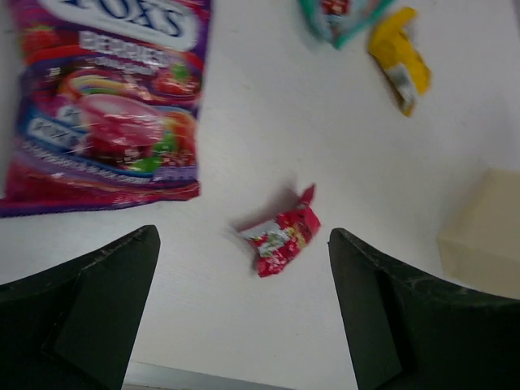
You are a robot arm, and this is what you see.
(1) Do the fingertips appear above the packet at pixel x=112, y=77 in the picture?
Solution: No.
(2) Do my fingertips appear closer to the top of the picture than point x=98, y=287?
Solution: Yes.
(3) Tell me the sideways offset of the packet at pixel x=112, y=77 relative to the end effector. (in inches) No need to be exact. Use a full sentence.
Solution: The off-center distance of the packet at pixel x=112, y=77 from the gripper centerline is 3 inches to the left.
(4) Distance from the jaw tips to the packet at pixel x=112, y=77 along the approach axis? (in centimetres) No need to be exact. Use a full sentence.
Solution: Along where the gripper points, the separation between its tips and the packet at pixel x=112, y=77 is 10 centimetres.
